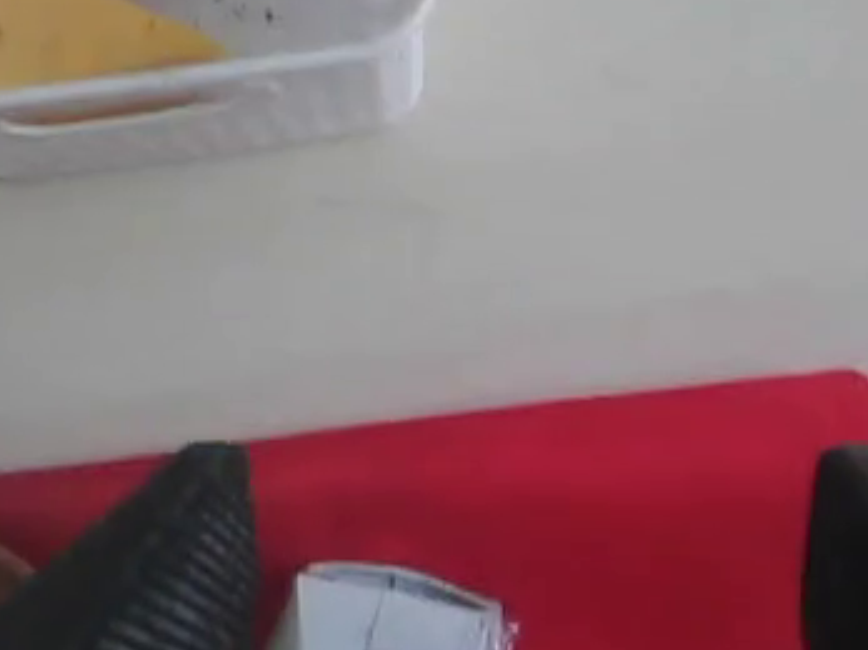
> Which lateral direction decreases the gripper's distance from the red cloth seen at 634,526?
right
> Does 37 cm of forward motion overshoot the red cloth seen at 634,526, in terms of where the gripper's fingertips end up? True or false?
true
